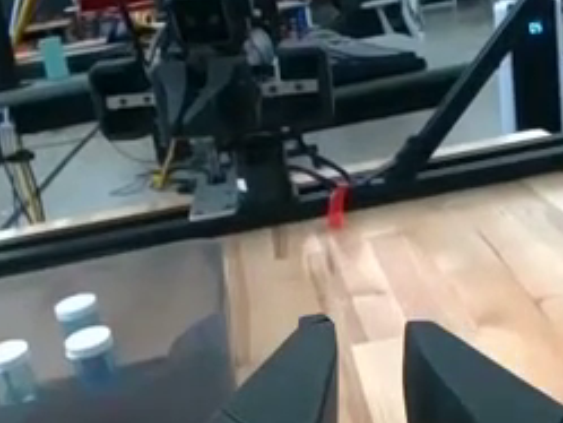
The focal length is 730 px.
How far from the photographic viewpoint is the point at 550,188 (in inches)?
21.21

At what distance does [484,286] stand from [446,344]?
35.4cm

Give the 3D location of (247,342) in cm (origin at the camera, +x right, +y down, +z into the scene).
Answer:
(-1.9, 7.6, 42.6)

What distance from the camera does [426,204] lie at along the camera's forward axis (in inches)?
21.73

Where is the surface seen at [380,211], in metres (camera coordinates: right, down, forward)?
(0.076, 0.000, 0.555)

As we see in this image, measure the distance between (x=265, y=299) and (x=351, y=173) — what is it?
20.6cm

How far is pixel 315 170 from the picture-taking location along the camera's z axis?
0.654m

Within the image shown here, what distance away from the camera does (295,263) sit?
505 millimetres

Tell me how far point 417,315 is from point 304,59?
0.782ft

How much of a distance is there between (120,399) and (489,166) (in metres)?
0.353

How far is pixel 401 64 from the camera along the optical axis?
72.7cm

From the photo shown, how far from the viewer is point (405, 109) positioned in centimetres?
73.1

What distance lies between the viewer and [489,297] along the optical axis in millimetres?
422

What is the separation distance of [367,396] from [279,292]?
123 millimetres

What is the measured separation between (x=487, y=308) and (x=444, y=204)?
150 mm

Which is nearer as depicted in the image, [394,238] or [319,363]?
[319,363]

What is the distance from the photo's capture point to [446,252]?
1.574 feet

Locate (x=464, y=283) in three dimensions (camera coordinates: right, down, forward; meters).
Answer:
(0.111, 0.044, 0.440)

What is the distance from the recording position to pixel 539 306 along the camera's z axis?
15.86 inches
